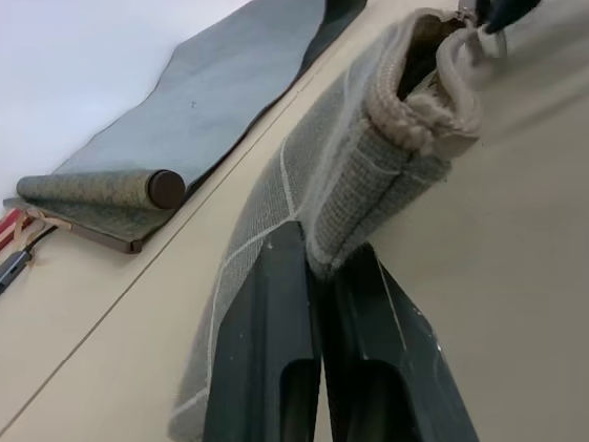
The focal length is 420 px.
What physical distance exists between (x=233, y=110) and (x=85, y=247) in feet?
0.629

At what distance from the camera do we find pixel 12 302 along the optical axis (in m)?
0.335

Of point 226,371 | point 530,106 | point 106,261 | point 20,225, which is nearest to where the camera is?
point 226,371

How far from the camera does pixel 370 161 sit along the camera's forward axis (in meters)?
0.061

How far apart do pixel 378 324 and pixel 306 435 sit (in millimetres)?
21

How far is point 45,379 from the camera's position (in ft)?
0.767

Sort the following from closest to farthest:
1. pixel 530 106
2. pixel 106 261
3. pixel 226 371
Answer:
pixel 226 371
pixel 530 106
pixel 106 261

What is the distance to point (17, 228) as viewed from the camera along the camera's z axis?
423 millimetres

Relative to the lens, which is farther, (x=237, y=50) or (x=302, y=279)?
(x=237, y=50)

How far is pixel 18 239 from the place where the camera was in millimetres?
409

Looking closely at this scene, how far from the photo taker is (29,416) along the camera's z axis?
0.217m

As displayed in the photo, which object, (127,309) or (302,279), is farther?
(127,309)

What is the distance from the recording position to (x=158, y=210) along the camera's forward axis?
0.298m

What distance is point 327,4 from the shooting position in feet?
1.484

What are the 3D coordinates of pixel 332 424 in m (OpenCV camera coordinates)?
(0.006, 0.034, 0.071)

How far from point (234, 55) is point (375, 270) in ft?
1.703

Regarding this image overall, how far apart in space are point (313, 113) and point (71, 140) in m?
0.526

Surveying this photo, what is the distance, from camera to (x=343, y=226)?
67 millimetres

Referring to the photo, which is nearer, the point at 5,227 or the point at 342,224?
the point at 342,224

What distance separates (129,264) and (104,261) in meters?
0.033

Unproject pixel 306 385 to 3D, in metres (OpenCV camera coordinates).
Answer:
(0.002, 0.024, 0.061)

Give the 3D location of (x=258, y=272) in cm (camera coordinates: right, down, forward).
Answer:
(-0.6, 0.9, 6.9)

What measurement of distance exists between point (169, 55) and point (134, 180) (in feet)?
1.394
